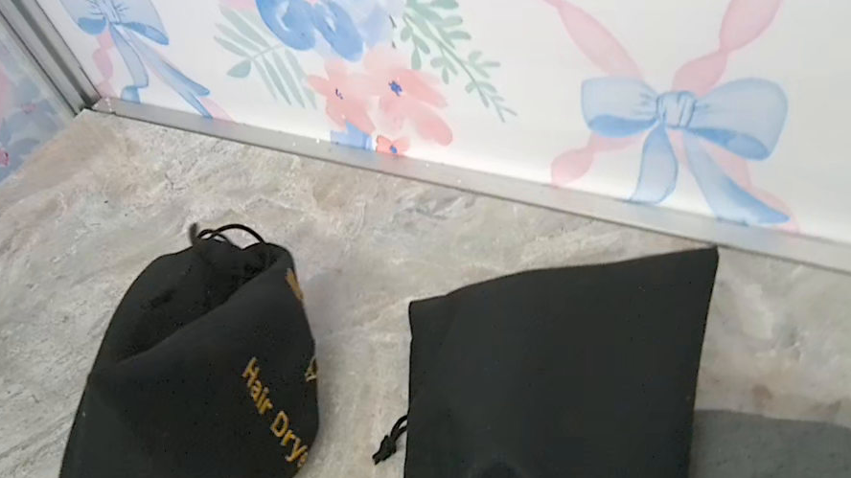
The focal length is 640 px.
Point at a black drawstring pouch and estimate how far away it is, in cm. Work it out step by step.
Position in the image: (192, 439)
Edge pixels: (94, 361), (301, 465)
Apparent size = √((301 − 94)² + (465 − 361)²) = 232 px
Actual size ≈ 13.1 cm
Distance from the camera = focal length × actual size / apparent size = 640 × 13.1 / 232 = 36.1 cm
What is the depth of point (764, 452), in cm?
33.1
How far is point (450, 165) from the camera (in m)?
0.546
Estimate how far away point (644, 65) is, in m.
0.411
